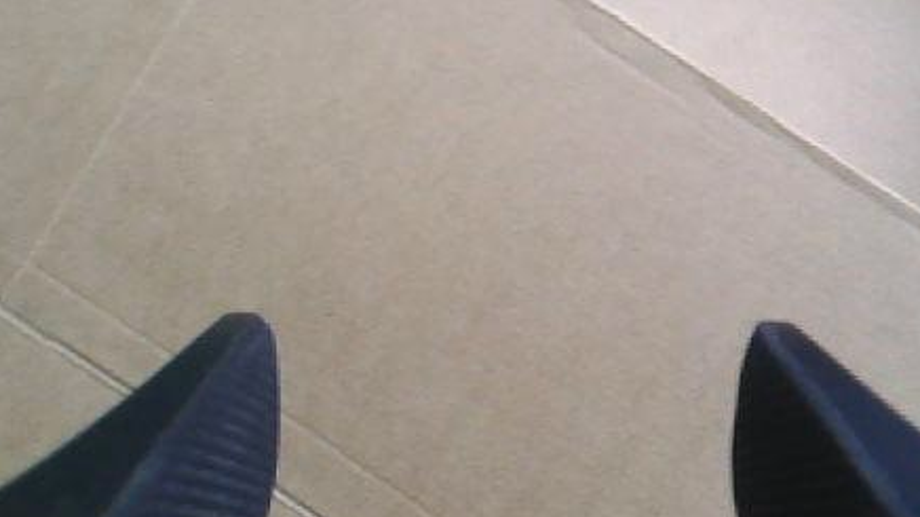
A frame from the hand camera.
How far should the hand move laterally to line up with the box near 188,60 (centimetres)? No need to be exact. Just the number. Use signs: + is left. 10
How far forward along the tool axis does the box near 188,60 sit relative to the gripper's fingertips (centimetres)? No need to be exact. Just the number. 21
